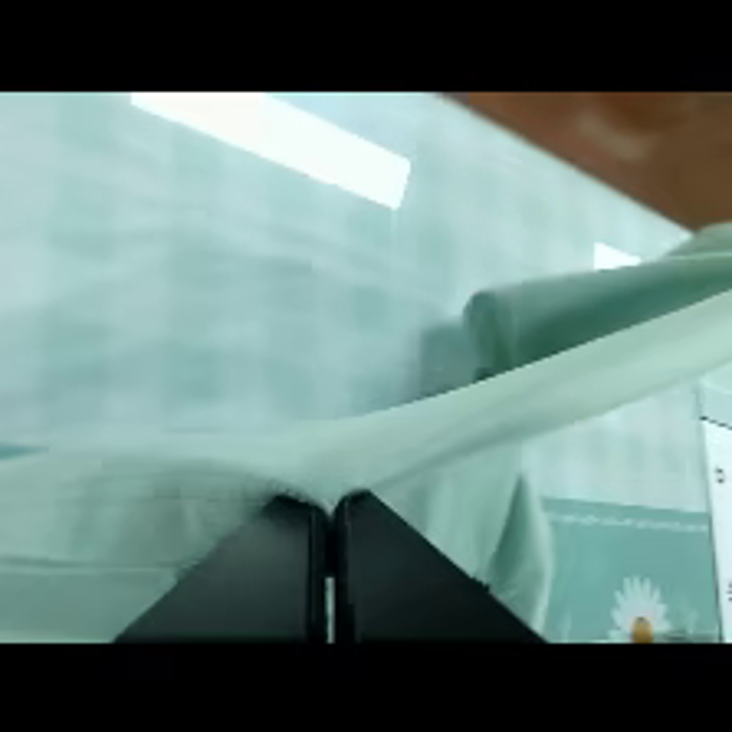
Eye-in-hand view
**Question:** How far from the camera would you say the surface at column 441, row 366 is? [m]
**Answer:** 0.645

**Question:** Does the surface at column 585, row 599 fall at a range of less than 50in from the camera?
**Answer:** yes

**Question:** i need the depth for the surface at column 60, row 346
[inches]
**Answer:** 17.0

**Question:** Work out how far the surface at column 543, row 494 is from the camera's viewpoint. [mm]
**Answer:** 705

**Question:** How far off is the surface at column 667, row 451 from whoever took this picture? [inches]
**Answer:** 34.3

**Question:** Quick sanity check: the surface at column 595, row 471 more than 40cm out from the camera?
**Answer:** yes

